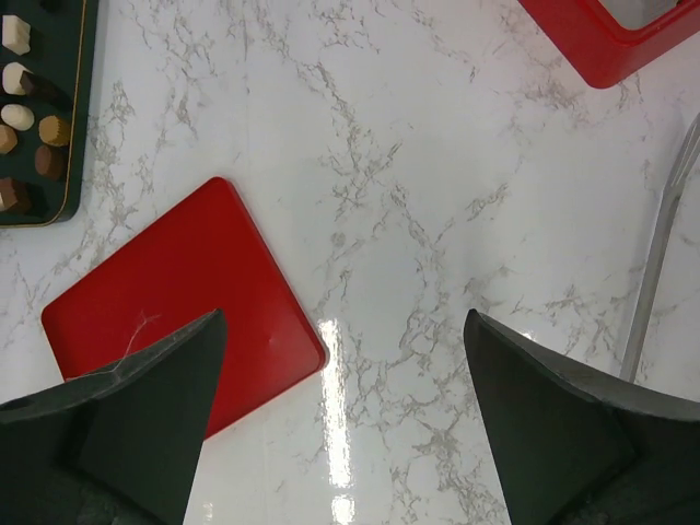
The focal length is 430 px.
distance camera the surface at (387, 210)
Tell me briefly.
In this image, the depth of the surface at (387, 210) is roughly 35 cm.

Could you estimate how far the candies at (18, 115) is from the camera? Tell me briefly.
The camera is separated from the candies at (18, 115) by 47 cm.

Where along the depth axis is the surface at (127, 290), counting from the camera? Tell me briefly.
The surface at (127, 290) appears at a camera distance of 41 cm.

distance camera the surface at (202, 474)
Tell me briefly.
Along the camera's viewing axis, the surface at (202, 474) is 38 cm out.

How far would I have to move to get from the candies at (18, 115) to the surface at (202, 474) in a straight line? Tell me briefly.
The distance from the candies at (18, 115) to the surface at (202, 474) is 43 cm.

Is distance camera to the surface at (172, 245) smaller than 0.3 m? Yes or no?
No

